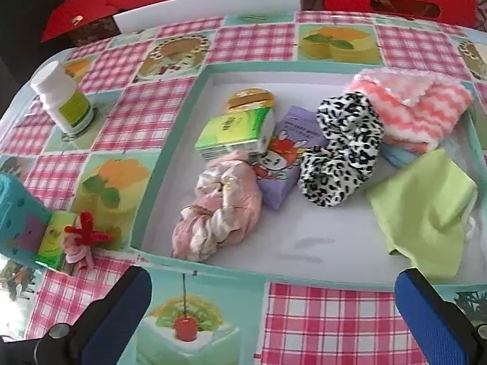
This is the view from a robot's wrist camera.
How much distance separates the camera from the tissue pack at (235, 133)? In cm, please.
24.4

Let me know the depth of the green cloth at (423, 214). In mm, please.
208

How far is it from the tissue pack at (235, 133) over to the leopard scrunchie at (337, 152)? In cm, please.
8.7

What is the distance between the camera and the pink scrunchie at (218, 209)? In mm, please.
220

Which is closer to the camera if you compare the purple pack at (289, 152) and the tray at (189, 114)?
purple pack

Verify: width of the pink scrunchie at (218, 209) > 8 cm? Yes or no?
no

